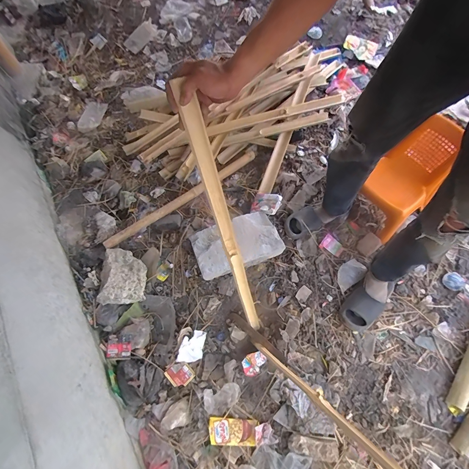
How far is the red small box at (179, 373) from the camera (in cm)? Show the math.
Edge pixels: (170, 365), (186, 385)
True size: about 9.7 cm
Size in the image = sqrt((186 - 170)^2 + (385 - 365)^2) = 26 px
Focal length: about 270 px
Distance from the camera = focal length * true size / size in the image = 270 * 9.7 / 26 = 100.7 cm
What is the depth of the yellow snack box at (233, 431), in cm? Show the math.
Edge pixels: (208, 430), (255, 434)
True size: about 16.1 cm
Size in the image = sqrt((255 - 208)^2 + (434 - 430)^2) = 47 px
Distance from the camera = focal length * true size / size in the image = 270 * 16.1 / 47 = 92.5 cm
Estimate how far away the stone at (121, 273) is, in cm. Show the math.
Edge pixels: (121, 248), (121, 304)
True size: about 22.7 cm
Size in the image = 304 - 248 = 56 px
Distance from the camera = focal length * true size / size in the image = 270 * 22.7 / 56 = 109.4 cm
